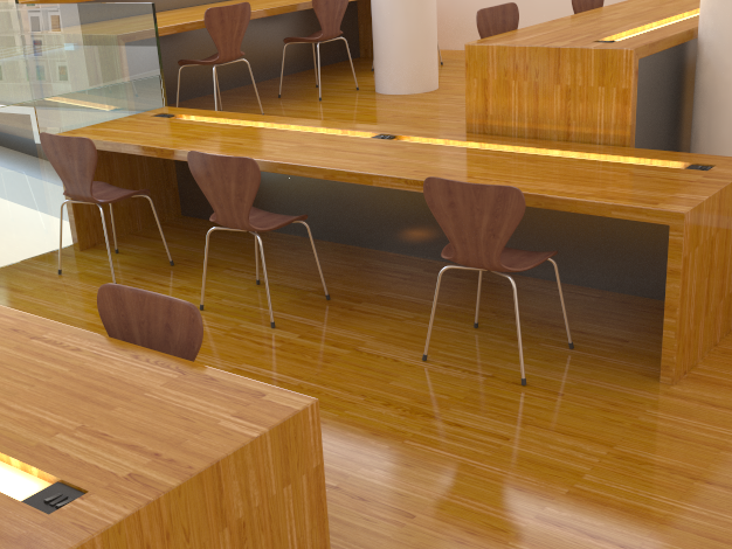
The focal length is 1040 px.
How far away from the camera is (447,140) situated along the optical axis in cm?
451

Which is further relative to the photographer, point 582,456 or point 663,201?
point 663,201

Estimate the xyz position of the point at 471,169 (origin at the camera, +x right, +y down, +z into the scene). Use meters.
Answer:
(0.40, -0.39, 3.98)

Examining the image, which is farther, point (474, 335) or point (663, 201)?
point (474, 335)

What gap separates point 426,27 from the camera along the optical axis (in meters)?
6.85

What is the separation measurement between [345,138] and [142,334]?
86.1 inches

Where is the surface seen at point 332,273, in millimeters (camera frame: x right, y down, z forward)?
(-154, -1, 4775)

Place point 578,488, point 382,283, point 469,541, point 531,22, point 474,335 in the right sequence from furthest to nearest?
1. point 531,22
2. point 382,283
3. point 474,335
4. point 578,488
5. point 469,541

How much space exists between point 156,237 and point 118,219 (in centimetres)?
23

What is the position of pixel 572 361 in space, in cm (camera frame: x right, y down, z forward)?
(74, 31, 373)

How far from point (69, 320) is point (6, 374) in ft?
6.69

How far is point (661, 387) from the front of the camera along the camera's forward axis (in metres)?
3.50

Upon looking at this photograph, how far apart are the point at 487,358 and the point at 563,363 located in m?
0.27

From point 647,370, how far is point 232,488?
80.5 inches

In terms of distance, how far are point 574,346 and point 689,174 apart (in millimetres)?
731

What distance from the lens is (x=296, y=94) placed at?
722 centimetres

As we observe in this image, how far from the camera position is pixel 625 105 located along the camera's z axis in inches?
164

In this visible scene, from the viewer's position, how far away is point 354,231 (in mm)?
5120

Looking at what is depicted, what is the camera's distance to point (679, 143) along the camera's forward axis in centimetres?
466

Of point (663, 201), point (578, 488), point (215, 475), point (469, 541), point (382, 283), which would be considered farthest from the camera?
point (382, 283)

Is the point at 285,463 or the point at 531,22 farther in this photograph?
the point at 531,22

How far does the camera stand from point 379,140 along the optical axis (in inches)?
180

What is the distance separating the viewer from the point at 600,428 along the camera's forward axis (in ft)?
10.7
